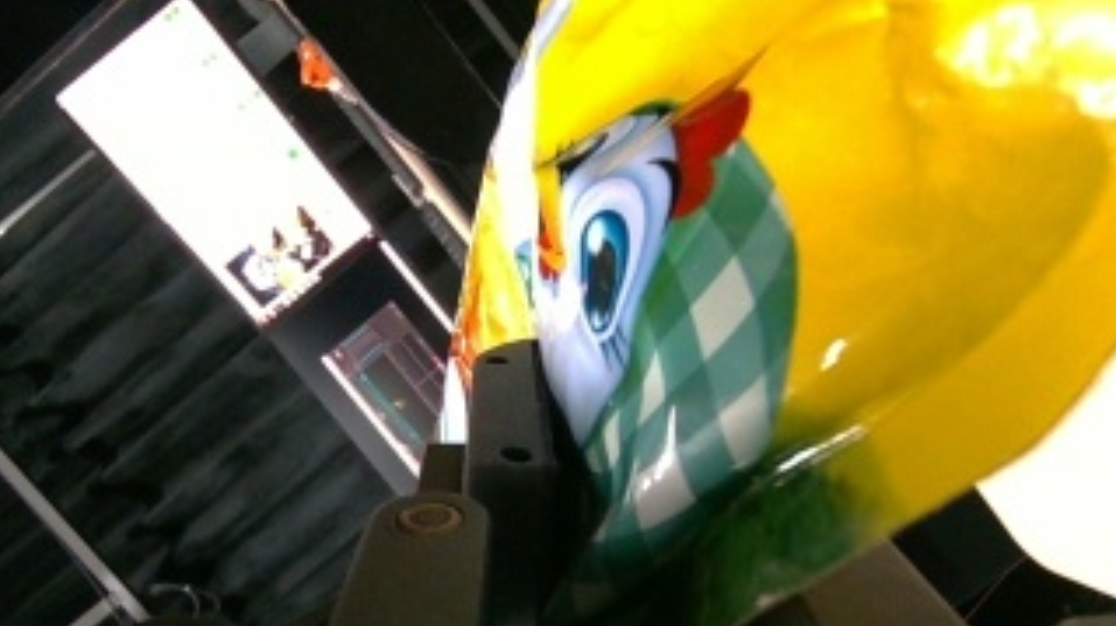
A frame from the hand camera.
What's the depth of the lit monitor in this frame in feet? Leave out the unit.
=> 6.7
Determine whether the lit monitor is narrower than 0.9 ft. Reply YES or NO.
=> NO
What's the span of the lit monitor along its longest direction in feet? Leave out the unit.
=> 2.7
